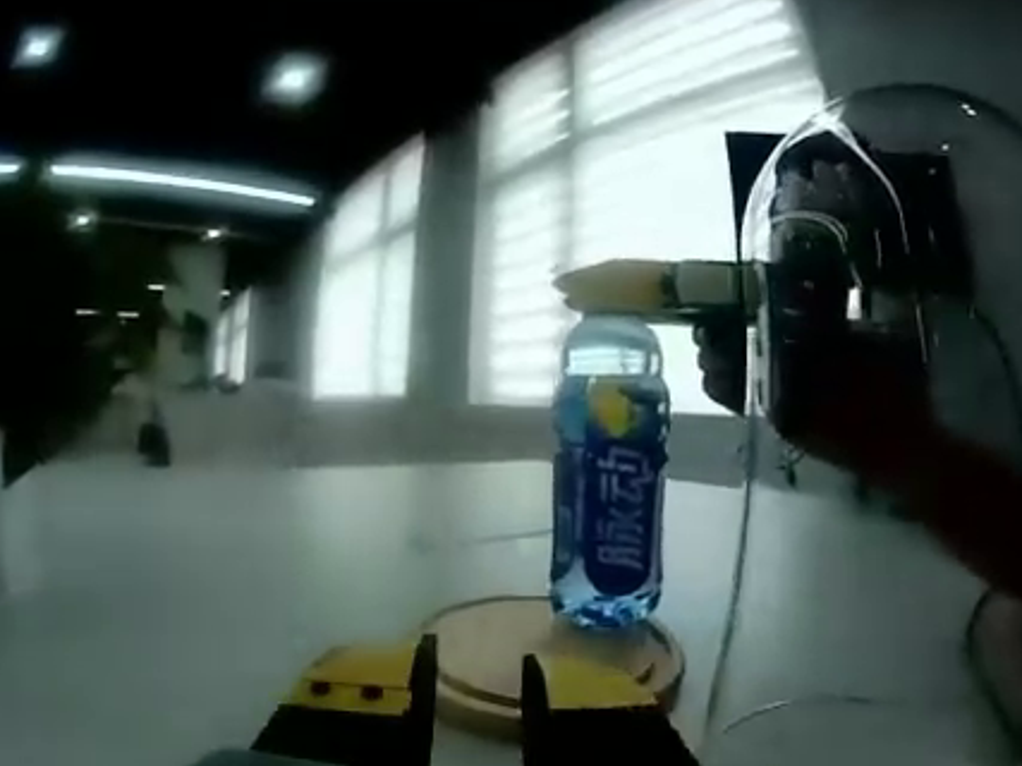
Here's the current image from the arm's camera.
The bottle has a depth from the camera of 268mm.
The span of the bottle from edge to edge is 61mm.
